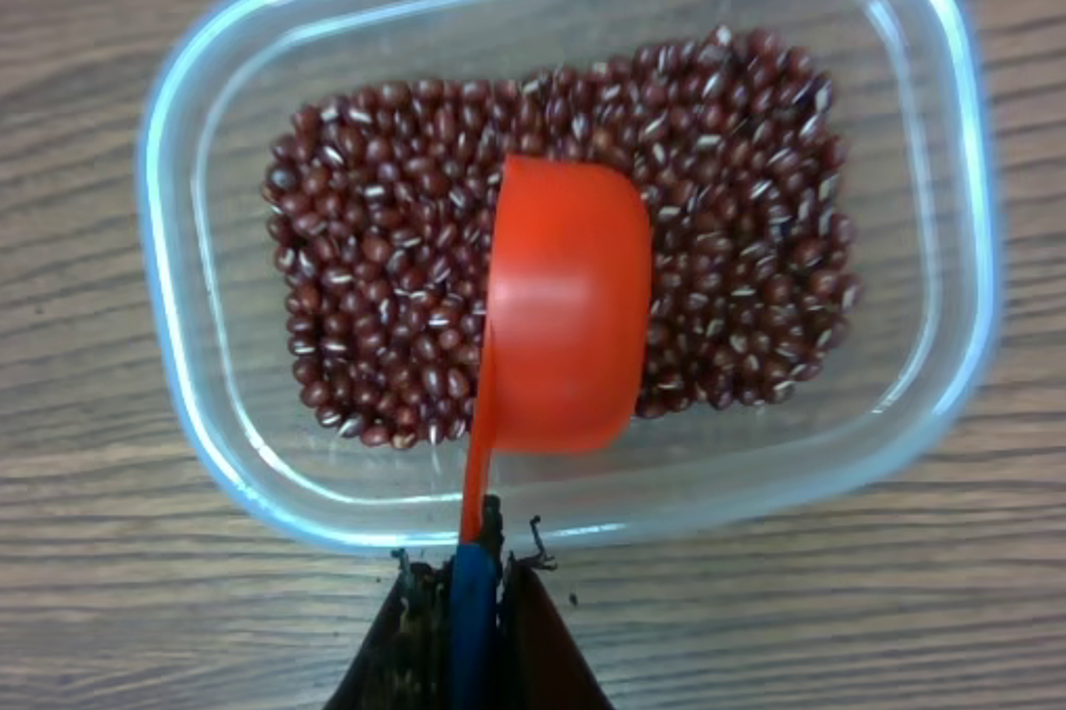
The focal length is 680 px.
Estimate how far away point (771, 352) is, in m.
0.160
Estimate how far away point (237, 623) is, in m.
0.214
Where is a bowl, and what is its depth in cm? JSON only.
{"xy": [308, 38], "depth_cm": 20.2}
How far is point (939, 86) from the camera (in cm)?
18.9
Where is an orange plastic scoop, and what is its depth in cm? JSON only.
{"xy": [568, 279], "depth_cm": 11.8}
